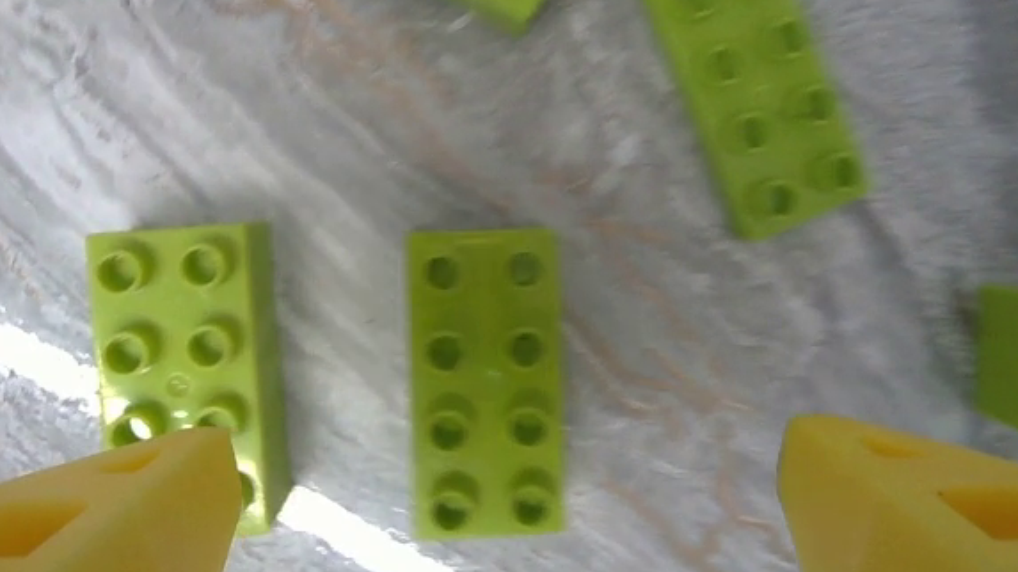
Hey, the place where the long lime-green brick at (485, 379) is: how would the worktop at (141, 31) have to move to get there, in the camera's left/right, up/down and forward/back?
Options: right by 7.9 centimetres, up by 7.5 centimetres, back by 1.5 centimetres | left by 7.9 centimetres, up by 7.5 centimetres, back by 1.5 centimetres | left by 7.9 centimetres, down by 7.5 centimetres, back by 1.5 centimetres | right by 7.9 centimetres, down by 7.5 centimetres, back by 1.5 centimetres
right by 7.9 centimetres, down by 7.5 centimetres, back by 1.5 centimetres
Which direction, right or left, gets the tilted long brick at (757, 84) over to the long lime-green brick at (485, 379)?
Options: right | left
left
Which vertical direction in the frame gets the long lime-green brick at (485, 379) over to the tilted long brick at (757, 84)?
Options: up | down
up
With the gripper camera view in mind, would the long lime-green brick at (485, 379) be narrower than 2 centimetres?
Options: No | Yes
No
